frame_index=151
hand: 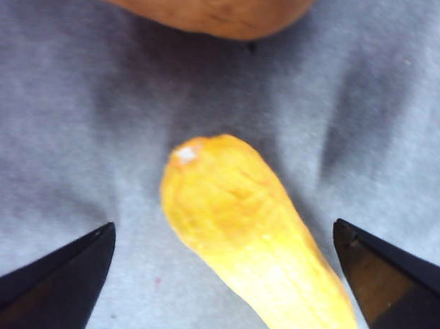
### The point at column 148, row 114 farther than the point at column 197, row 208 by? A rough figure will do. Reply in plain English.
Depth difference is 3 cm.

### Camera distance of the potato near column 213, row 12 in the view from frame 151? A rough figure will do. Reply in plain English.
Estimated at 8 cm.

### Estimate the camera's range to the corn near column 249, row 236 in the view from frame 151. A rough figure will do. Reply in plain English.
Close to 10 cm.

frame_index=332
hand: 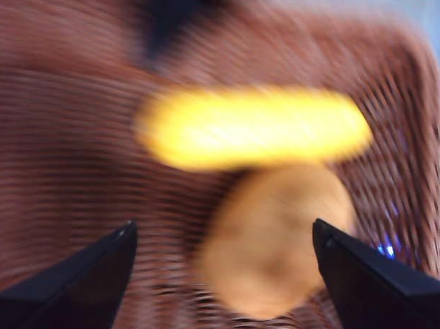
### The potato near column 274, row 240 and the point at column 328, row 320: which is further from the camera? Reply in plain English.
That's the point at column 328, row 320.

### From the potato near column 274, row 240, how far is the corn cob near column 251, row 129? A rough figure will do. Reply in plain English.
Around 6 cm, point to point.

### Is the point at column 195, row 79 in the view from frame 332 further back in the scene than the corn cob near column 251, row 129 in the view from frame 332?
Yep

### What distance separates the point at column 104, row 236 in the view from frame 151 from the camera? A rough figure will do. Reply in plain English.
Somewhere near 12 cm.

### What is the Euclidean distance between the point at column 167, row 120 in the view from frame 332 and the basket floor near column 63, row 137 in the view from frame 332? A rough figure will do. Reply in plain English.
That's roughly 7 cm.

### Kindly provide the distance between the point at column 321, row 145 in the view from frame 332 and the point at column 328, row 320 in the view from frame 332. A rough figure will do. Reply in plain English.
That's roughly 12 cm.

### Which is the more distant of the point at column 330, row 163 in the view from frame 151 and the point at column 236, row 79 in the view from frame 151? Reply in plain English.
The point at column 330, row 163 in the view from frame 151.

